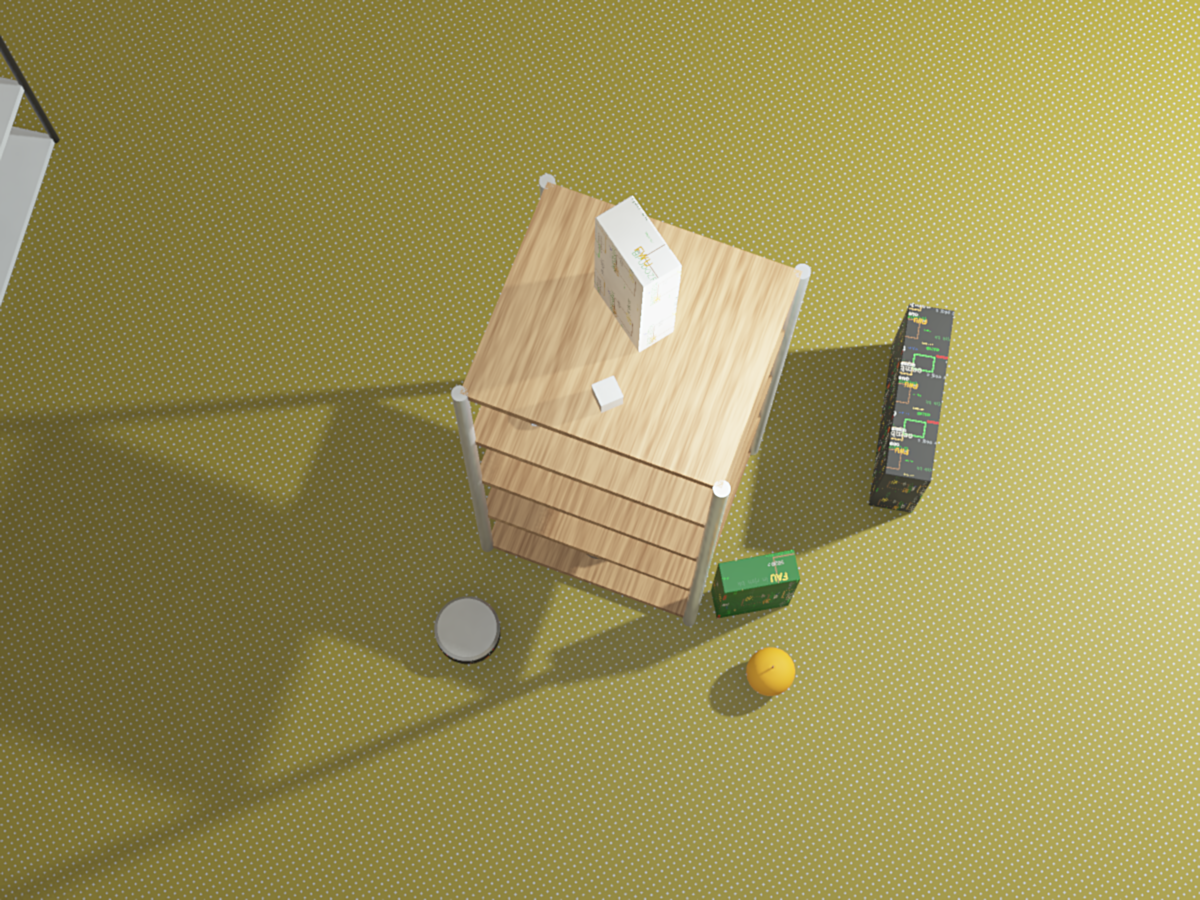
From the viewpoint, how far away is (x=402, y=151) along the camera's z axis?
2939mm

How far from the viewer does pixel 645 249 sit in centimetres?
198.6

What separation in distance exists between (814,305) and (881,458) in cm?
26.7

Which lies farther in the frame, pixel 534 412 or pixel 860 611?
pixel 860 611

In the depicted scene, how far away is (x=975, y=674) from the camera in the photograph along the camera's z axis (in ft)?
8.995

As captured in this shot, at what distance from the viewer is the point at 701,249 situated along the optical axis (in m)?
2.188

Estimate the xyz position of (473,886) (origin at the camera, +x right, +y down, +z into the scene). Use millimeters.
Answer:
(-160, 553, 2661)

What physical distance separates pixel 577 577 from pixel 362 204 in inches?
24.01

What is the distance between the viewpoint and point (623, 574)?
9.053 ft

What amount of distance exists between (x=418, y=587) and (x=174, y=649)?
327 mm

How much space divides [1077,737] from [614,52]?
114.2cm

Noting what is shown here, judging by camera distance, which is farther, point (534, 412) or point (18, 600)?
point (18, 600)

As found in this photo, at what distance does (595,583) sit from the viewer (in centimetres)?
275.8

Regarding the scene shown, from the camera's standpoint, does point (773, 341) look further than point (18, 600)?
No

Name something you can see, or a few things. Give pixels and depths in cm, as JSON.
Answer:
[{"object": "can", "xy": [467, 630], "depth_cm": 271.6}]

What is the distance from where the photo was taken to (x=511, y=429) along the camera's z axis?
7.553ft

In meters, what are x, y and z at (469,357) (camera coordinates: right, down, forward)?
(-0.177, -0.126, 2.856)

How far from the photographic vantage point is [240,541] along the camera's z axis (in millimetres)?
2782
